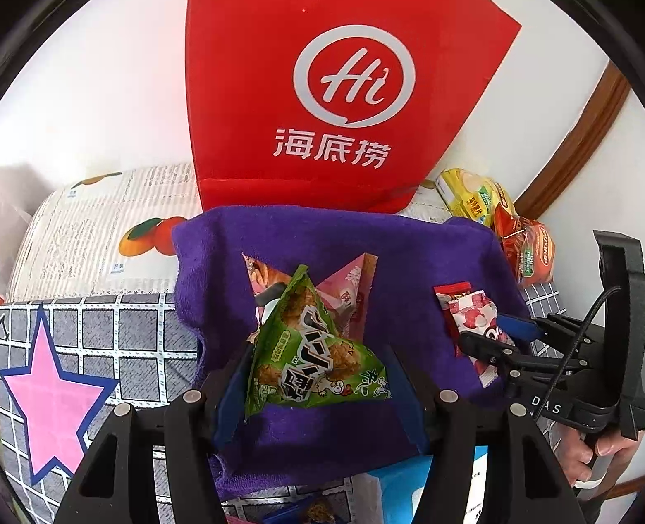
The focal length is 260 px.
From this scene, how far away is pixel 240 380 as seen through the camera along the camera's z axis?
8.5 cm

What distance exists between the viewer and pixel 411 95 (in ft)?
0.50

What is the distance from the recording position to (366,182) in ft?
0.76

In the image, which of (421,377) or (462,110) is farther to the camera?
(462,110)

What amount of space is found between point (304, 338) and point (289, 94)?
153mm

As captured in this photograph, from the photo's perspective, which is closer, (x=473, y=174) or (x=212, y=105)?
(x=212, y=105)

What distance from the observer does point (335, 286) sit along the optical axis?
0.16 metres

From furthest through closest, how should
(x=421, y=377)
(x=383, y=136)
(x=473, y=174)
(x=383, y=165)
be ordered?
(x=473, y=174) > (x=383, y=165) > (x=383, y=136) > (x=421, y=377)

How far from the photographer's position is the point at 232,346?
16.8 cm

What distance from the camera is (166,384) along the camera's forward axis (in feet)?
0.47

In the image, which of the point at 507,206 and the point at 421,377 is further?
the point at 507,206

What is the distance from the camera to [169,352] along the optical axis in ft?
0.52

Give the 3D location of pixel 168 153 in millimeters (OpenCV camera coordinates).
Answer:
(-193, -141, 258)

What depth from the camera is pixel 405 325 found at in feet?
0.72

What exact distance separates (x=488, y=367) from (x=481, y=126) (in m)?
0.37

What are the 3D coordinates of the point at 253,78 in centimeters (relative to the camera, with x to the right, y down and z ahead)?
(-4.4, -12.0, 12.9)

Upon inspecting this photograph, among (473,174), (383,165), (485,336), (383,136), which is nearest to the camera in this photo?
(485,336)

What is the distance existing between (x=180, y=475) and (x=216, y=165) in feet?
0.68

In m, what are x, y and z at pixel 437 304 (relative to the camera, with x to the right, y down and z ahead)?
(0.117, 0.042, 0.238)

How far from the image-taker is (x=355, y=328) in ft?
0.58

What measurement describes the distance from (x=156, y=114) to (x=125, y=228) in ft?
0.45

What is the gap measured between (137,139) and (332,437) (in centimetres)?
37.4

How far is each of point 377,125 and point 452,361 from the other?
221 millimetres
